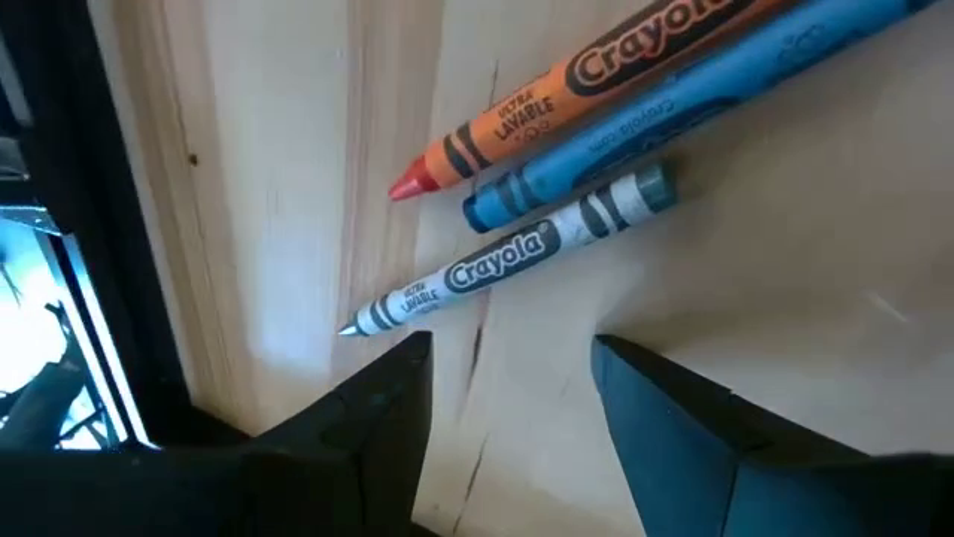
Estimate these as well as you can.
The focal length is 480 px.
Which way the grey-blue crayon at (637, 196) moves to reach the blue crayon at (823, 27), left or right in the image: right.
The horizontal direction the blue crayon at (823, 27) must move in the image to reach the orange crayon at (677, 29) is left.
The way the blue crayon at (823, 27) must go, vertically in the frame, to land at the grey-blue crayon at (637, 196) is down.
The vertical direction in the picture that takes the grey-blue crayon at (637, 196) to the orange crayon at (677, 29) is up.
